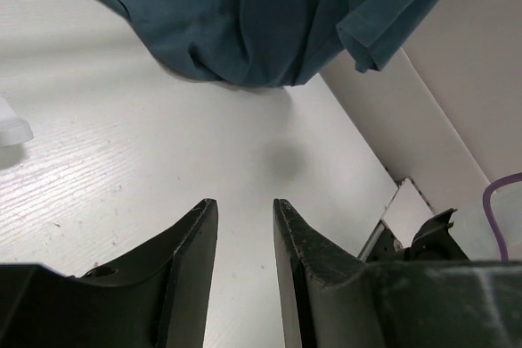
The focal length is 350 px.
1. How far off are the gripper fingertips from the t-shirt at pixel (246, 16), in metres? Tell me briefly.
Around 0.419 meters, I'd say.
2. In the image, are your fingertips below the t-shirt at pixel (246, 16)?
Yes.
